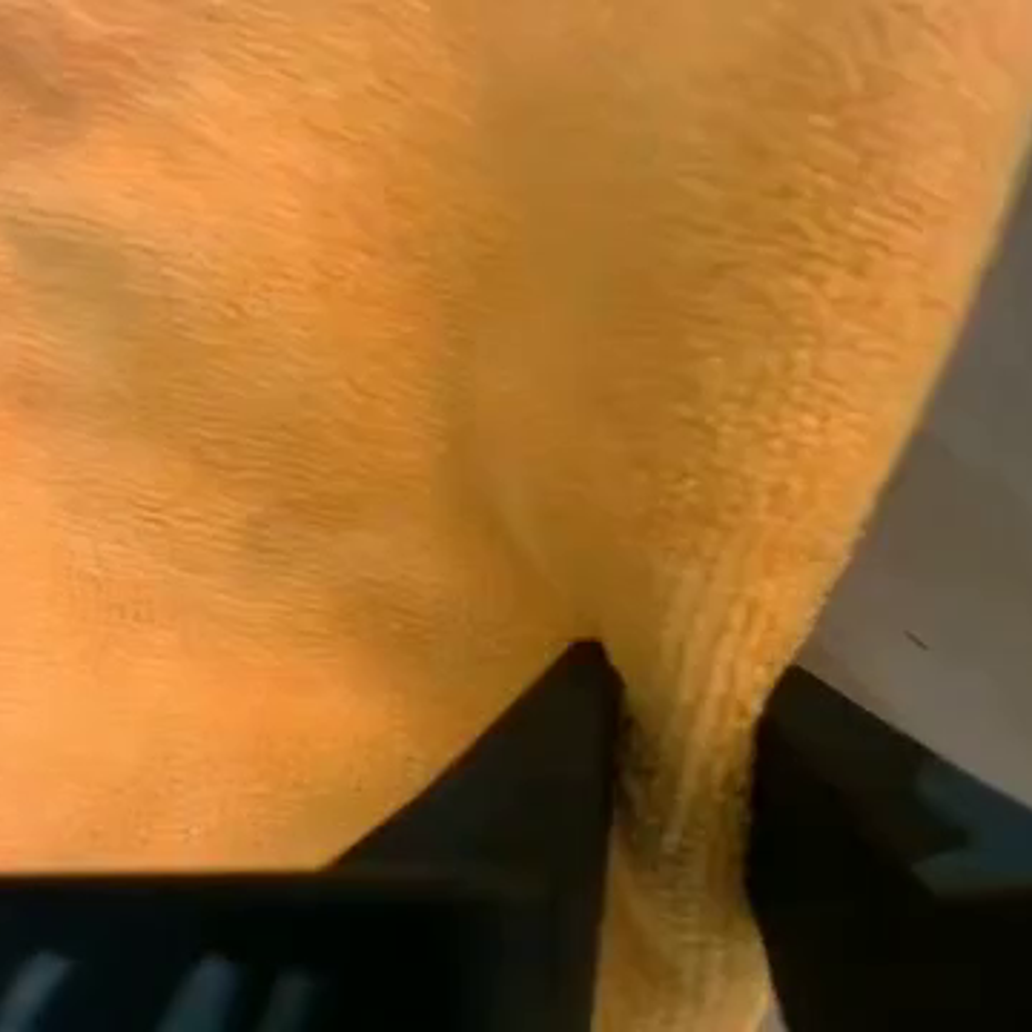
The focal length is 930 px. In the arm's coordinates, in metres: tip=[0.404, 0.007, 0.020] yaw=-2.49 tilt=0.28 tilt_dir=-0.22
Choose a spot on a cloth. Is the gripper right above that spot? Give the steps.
Cloth: pixel (675, 715)
Going straight down, the gripper lands at: (672, 675)
Gap right in the image ~ 0.001 m
Gap up in the image ~ 0.002 m
Image right, in the arm's axes = (cos(yaw), sin(yaw)) = (cos(-2.49), sin(-2.49)) = (-0.795, -0.606)
Image up, in the arm's axes = (-sin(yaw), cos(yaw)) = (0.606, -0.795)
Move = gap right * image right + gap up * image up = 0.001 * (-0.795, -0.606) + 0.002 * (0.606, -0.795) = (0.000, -0.002) m
Goal = tip + move = (0.404, 0.007) + (0.000, -0.002) = (0.404, 0.005) m
Distance to move = sqrt(0.000**2 + (-0.002)**2) = 0.002 m
Lined up (within 0.02 m)? 0.002 < 0.02, so yes
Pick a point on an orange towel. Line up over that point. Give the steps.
Orange towel: pixel (698, 620)
Going straight down, the gripper lands at: (672, 675)
Gap right in the image ~ 0.003 m
Gap up in the image ~ 0.010 m
Image right, in the arm's axes = (cos(yaw), sin(yaw)) = (cos(-2.49), sin(-2.49)) = (-0.795, -0.606)
Image up, in the arm's axes = (-sin(yaw), cos(yaw)) = (0.606, -0.795)
Move = gap right * image right + gap up * image up = 0.003 * (-0.795, -0.606) + 0.010 * (0.606, -0.795) = (0.004, -0.010) m
Goal = tip + move = (0.404, 0.007) + (0.004, -0.010) = (0.408, -0.003) m
Distance to move = sqrt(0.004**2 + (-0.010)**2) = 0.011 m
Lined up to begin with (within 0.02 m)? 0.011 < 0.02, so yes
